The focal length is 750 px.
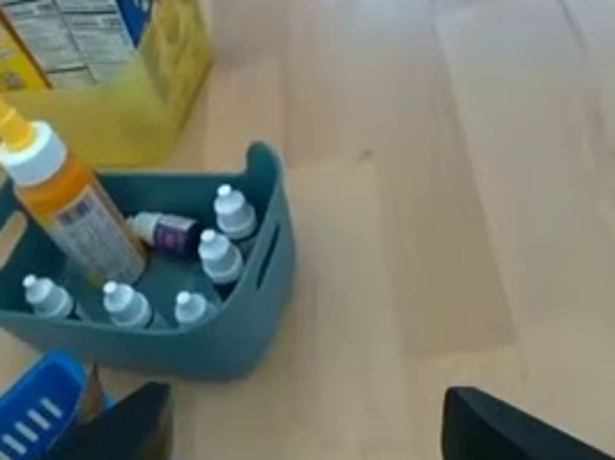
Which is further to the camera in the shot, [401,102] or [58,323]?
[401,102]

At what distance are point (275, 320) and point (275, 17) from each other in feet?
0.818

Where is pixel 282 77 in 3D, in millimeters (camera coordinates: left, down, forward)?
(17, -93, 466)

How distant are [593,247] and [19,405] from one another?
0.822 ft

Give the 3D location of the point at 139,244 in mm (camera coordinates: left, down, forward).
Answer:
(89, 8, 384)

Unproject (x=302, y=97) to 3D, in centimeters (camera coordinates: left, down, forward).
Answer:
(0.4, -7.7, 44.7)

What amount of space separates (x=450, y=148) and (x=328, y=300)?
105 millimetres

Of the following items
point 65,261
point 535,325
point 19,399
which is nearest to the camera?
point 19,399

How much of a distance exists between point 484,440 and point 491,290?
245 mm

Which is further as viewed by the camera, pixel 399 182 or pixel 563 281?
pixel 399 182

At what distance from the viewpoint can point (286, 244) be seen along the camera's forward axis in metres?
0.344

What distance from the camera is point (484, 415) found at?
94 mm

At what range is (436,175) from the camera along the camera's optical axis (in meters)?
0.381

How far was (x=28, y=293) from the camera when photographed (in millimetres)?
340

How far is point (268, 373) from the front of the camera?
1.090 ft

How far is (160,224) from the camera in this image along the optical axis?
38.3cm

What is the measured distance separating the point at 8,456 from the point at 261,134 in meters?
0.229

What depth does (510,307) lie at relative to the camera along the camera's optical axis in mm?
322

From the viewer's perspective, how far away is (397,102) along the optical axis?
42.2 centimetres

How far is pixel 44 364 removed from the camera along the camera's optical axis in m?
0.295

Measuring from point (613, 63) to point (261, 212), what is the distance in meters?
0.195

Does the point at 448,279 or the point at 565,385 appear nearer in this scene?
the point at 565,385

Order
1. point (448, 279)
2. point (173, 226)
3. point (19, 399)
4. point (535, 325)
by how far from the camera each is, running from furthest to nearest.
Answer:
point (173, 226) → point (448, 279) → point (535, 325) → point (19, 399)
